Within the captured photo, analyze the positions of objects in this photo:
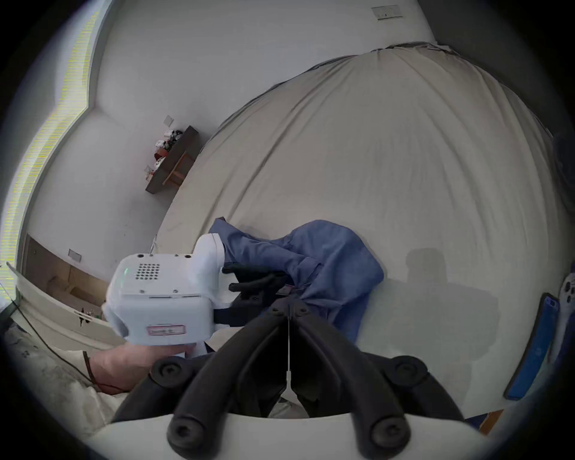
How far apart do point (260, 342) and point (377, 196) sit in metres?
0.267

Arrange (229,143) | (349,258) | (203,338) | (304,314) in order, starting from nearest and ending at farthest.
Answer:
1. (304,314)
2. (203,338)
3. (349,258)
4. (229,143)

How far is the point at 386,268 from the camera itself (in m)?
0.202

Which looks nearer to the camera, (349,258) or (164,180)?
(349,258)

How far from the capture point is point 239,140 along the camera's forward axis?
0.757 meters

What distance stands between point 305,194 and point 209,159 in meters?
0.883

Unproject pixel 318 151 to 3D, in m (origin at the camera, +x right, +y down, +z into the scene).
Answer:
(0.075, -0.189, 0.379)

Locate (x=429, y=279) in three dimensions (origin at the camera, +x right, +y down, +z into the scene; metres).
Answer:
(0.179, 0.063, 0.161)

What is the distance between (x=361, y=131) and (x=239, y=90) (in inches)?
52.48

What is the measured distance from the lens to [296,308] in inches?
3.64

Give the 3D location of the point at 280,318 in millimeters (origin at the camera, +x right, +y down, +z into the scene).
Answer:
(-4, 47, 83)

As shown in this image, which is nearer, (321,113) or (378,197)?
(378,197)

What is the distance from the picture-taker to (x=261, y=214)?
15.54 inches

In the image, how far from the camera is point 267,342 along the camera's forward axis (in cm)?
6.7

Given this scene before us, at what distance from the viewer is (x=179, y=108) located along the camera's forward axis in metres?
1.246

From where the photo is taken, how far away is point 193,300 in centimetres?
13.3

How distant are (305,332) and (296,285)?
0.161 metres

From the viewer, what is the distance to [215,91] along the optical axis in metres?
1.086

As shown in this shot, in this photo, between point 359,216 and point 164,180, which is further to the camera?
point 164,180

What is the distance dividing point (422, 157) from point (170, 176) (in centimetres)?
187.4

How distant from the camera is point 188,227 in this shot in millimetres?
650

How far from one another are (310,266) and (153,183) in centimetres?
217.3

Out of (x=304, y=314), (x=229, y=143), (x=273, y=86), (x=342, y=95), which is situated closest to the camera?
(x=304, y=314)
